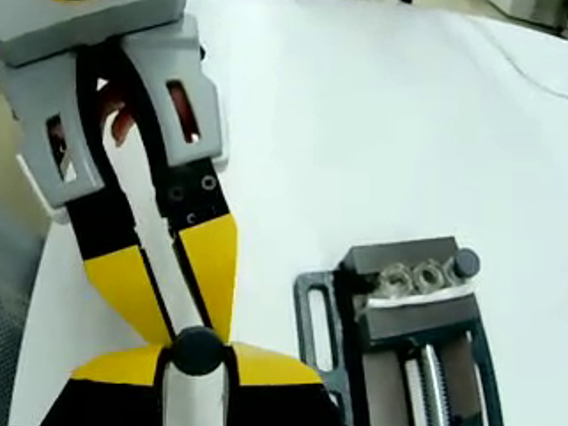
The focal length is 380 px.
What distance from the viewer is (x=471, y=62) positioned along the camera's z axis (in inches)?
19.36

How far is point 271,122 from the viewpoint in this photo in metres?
0.354

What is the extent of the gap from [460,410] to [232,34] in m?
0.486

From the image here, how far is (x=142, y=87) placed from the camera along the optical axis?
0.133 meters

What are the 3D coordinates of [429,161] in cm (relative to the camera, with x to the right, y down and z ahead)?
(14.3, -4.5, 34.6)

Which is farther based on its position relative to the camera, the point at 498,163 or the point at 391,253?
the point at 498,163

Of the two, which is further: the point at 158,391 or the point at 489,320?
the point at 489,320

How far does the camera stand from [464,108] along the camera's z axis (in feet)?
1.350

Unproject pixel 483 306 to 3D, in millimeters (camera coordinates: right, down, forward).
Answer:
(159, 75, 257)

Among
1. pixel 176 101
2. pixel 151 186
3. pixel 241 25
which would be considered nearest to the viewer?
pixel 176 101

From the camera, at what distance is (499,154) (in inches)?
14.44

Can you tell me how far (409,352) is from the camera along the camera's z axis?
20.8cm

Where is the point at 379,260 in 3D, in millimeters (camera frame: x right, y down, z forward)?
(59, 29, 223)

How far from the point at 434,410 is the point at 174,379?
15.4 centimetres

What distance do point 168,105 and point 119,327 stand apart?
158 mm

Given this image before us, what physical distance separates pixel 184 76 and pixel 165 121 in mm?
21

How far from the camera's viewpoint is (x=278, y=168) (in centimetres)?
31.8

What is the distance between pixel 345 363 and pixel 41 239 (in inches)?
9.70

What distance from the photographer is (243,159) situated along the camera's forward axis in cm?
32.0

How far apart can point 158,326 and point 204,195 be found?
5.0 centimetres

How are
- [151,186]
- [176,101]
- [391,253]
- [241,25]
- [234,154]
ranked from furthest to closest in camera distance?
[241,25] > [234,154] > [151,186] > [391,253] > [176,101]

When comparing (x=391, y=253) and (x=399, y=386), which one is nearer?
(x=399, y=386)

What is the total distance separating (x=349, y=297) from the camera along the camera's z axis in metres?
0.231
